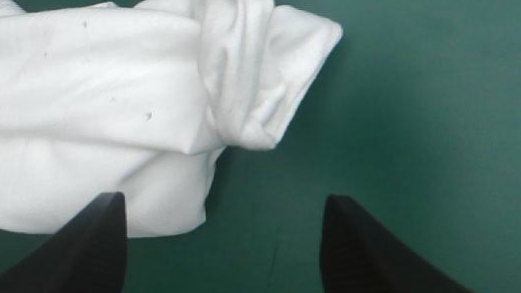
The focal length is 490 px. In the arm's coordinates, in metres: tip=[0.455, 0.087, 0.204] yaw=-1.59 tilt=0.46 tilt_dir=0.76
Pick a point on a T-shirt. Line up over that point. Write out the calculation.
T-shirt: pixel (240, 63)
Spot straight below the gripper: (302, 158)
Offset right in the picture ≈ -0.009 m
Offset up in the picture ≈ 0.043 m
Picture right, in the arm's axes = (cos(yaw), sin(yaw)) = (cos(-1.59), sin(-1.59)) = (-0.019, -1.000)
Picture up, in the arm's axes = (-sin(yaw), cos(yaw)) = (1.000, -0.019)
Move = offset right · picture right + offset up · picture up = -0.009 · (-0.019, -1.000) + 0.043 · (1.000, -0.019) = (0.043, 0.008) m
Target = tip + move = (0.455, 0.087) + (0.043, 0.008) = (0.498, 0.095) m
Distance to move = √(0.043² + 0.008²) = 0.044 m
Lined up to begin with (within 0.02 m)? 0.044 ≥ 0.02, so no
